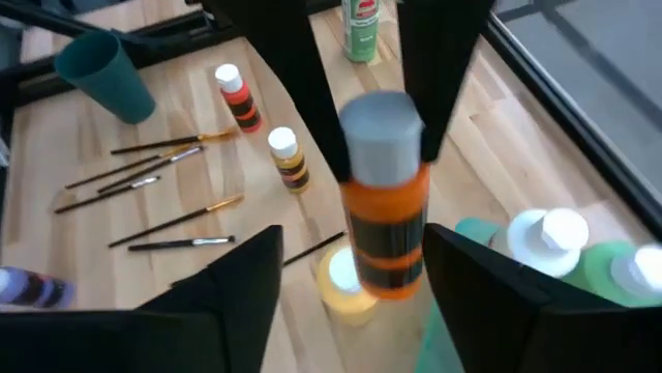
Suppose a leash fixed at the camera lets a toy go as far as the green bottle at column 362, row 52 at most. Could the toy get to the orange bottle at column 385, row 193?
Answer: yes
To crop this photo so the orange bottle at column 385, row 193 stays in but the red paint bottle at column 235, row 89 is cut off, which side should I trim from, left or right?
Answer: left
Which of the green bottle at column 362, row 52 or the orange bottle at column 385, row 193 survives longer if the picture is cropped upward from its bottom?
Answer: the green bottle
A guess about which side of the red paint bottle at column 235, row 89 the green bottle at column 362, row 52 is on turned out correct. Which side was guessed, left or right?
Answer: right
